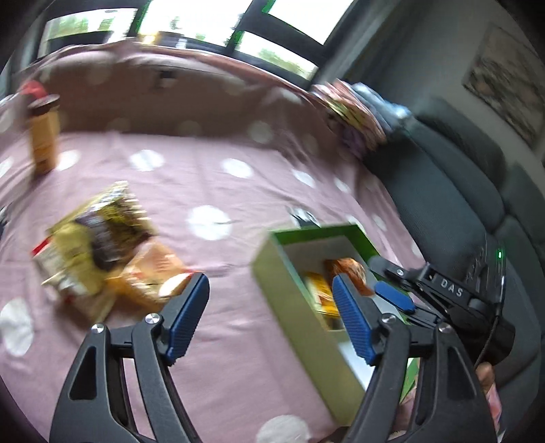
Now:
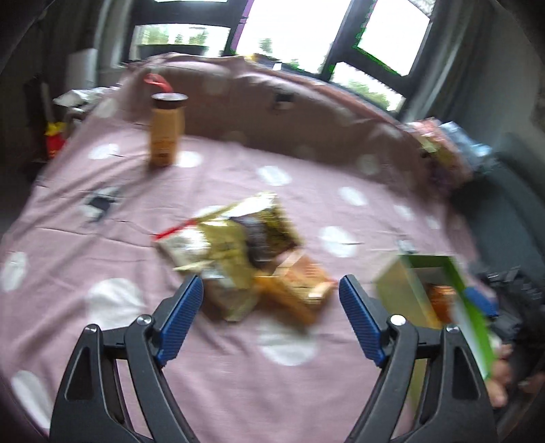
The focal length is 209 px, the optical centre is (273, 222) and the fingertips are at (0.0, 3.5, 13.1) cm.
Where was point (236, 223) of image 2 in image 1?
[81, 225]
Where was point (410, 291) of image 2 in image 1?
[287, 275]
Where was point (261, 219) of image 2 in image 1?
[106, 216]
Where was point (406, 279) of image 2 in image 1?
[281, 260]
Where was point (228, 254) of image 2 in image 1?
[76, 259]
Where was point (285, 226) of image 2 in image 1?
[135, 218]
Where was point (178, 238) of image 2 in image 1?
[49, 249]
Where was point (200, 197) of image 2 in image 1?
[70, 200]
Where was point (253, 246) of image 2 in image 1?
[98, 247]
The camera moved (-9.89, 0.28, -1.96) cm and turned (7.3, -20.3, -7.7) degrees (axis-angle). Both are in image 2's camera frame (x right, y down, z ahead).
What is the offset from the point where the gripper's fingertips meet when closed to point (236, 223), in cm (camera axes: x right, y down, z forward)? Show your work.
In image 1: (81, 225)
Lens distortion: too large to triangulate
Depth by eye: about 23.8 cm
Right of the camera = (x - centre x) * depth / focal length = (236 - 273) * 23.8 / 209 = -4.2 cm
Down from the camera = (y - centre y) * depth / focal length = (223 - 222) * 23.8 / 209 = 0.1 cm
Offset = (right, down, depth) - fingertips = (-4.2, 0.1, 23.8) - (0.0, 3.5, 13.1) = (-4.2, -3.4, 10.7) cm
Would closing now pinch that exact spot? no
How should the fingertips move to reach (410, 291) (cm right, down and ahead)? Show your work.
In image 1: (287, 275)
Lens distortion: too large to triangulate
Depth by eye: about 22.2 cm
Right of the camera: about 18.2 cm
Down from the camera: about 9.2 cm
Offset = (right, down, depth) - fingertips = (18.2, 9.2, 22.2) - (0.0, 3.5, 13.1) = (18.2, 5.7, 9.1) cm
Would closing now pinch that exact spot? no
